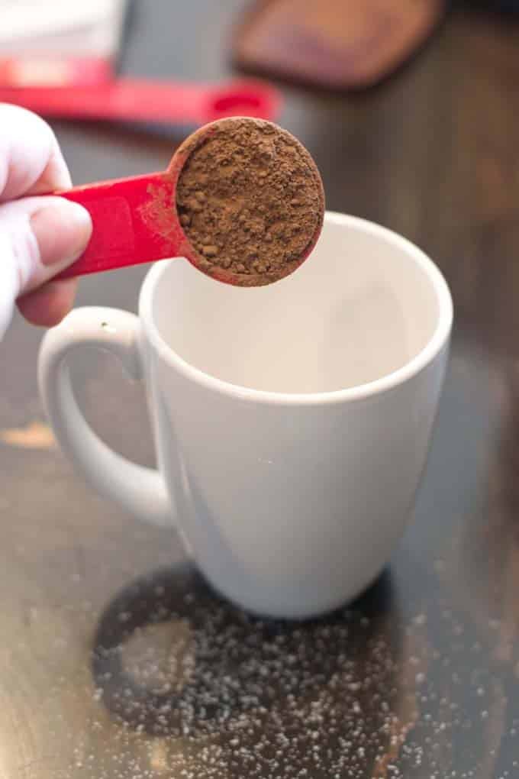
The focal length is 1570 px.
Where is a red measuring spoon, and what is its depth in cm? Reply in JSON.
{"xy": [148, 221], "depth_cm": 39.6}
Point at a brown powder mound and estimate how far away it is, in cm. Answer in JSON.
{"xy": [249, 200], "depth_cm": 40.0}
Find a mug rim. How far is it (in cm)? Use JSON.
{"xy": [318, 395], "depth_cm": 40.5}
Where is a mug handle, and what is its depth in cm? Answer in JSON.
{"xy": [75, 426], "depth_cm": 46.0}
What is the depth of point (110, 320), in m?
0.439
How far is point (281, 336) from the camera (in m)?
0.499
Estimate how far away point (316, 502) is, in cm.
42.5
